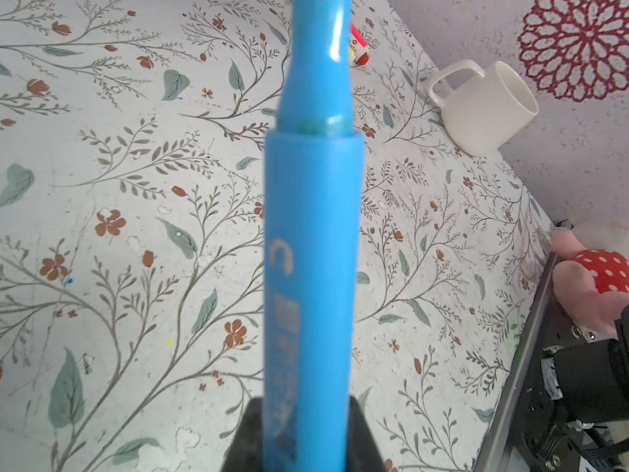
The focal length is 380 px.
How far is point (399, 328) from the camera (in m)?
0.309
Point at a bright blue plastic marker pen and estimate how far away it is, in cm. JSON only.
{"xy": [312, 139], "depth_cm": 5.3}
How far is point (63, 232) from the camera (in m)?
0.207
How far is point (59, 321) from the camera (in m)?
0.189
